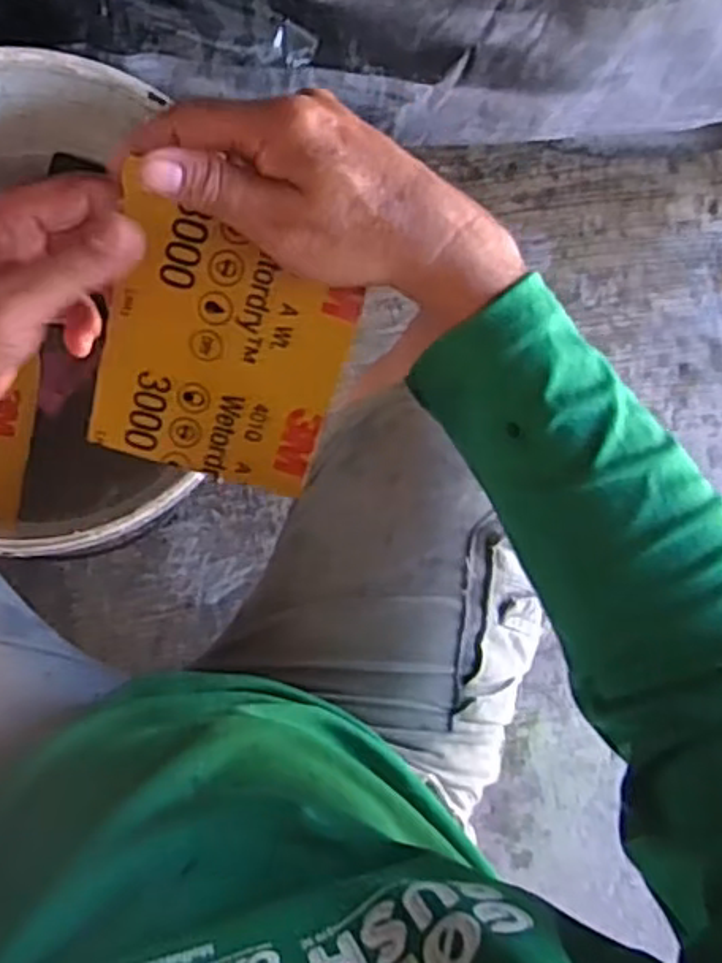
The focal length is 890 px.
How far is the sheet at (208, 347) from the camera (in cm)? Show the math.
Edges: (226, 225), (161, 464)
Actual size ~ 11.9 cm
Apparent size = sqrt((226 - 161)**2 + (464 - 225)**2) = 248 px
Depth = focal length * actual size / apparent size = 890 * 11.9 / 248 = 42.7 cm
